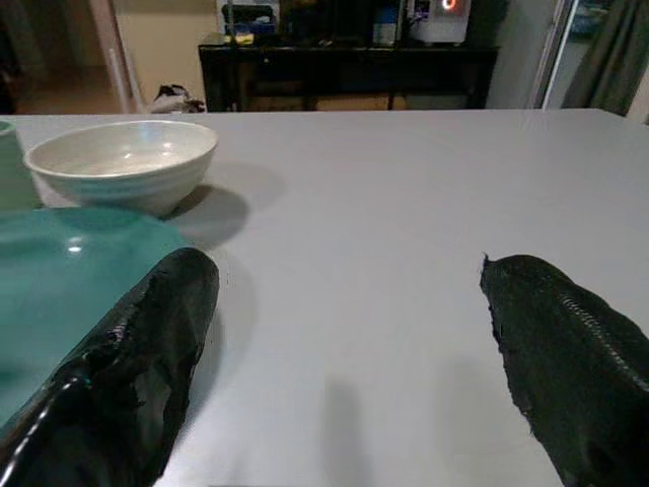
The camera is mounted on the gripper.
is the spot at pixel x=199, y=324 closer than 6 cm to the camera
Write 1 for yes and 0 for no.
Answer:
0
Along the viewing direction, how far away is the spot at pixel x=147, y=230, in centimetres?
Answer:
30.1 cm
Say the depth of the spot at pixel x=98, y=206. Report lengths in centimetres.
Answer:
32.2 cm
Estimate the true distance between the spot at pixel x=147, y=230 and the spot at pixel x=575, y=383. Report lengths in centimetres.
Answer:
29.1 cm
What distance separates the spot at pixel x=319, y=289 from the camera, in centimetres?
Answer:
28.9 cm
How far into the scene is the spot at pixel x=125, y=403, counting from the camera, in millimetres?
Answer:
62 mm
